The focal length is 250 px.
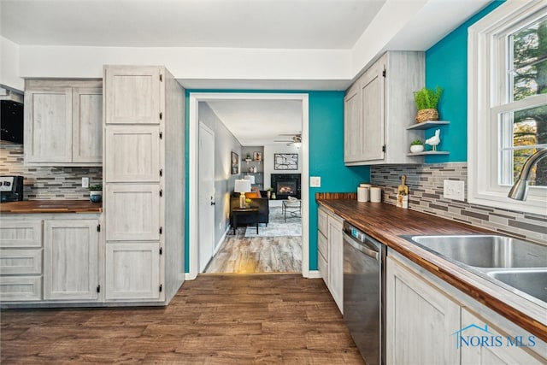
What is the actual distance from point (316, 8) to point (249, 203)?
14.0 ft

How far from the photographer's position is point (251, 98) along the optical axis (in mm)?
2945

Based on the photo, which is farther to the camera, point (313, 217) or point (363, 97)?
point (313, 217)

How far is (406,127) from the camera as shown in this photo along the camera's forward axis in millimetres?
2041

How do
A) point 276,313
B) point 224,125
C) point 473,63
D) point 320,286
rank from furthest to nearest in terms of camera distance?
point 224,125, point 320,286, point 276,313, point 473,63

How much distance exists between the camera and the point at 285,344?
1.83 meters

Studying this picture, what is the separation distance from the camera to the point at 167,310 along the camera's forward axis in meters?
2.28

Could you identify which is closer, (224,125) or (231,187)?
(224,125)

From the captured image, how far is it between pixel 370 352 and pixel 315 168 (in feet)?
6.27

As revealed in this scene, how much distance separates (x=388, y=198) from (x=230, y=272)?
6.83 feet

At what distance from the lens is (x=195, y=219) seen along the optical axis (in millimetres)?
2916

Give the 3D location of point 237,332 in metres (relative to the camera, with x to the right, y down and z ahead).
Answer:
(-0.28, 1.17, 1.98)

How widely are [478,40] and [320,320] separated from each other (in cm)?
225

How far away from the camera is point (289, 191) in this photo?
9.19m

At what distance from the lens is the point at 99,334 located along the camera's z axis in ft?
6.40

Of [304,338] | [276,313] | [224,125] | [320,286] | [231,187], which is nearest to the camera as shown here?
[304,338]

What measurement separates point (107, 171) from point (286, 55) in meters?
2.03

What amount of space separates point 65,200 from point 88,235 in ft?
2.94

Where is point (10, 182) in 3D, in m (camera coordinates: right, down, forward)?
(-2.74, 0.00, 2.63)

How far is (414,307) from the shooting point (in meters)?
1.08

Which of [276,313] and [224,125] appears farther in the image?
[224,125]

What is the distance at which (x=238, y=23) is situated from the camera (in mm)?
2135

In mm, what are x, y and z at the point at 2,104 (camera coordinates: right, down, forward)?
(-2665, -764, 2479)
